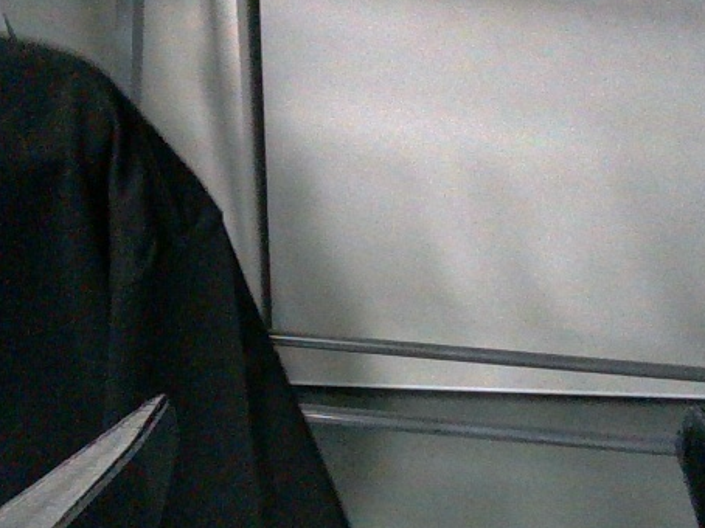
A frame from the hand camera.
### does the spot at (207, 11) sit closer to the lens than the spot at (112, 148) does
no

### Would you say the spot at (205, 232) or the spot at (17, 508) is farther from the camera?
spot at (205, 232)

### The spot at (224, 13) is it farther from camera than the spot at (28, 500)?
yes

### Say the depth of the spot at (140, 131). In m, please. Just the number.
0.279

